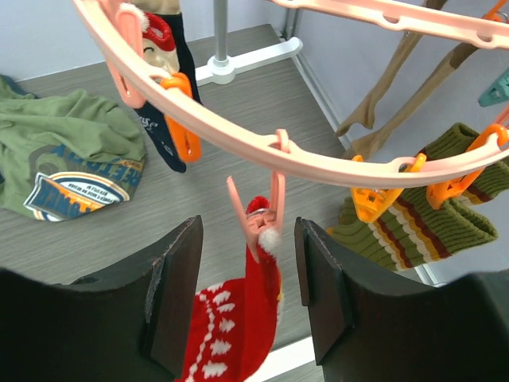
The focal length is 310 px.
In image coordinates, the gripper lies on the following side of the orange clip at <455, 187>: left.
Horizontally, the sock at <455, 141> falls on this side of the gripper in the photo: right
